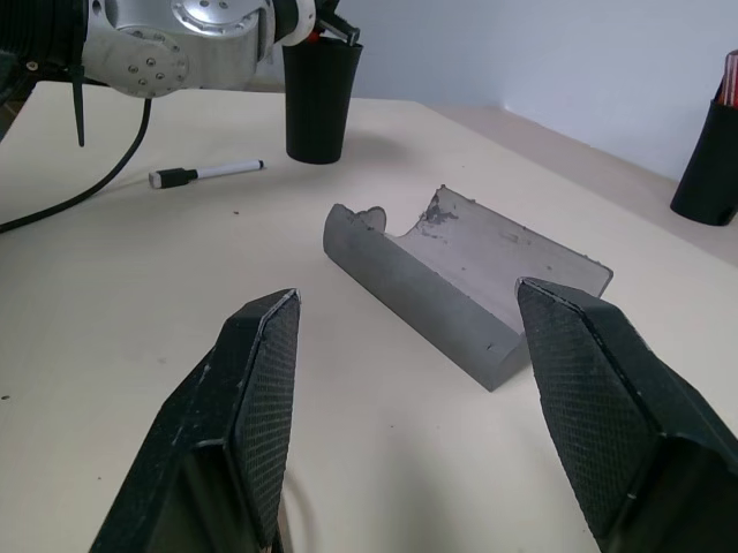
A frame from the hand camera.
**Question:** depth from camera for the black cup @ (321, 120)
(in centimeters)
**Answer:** 44.9

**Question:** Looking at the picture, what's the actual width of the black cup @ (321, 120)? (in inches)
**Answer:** 2.6

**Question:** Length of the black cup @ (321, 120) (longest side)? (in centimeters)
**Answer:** 11.6

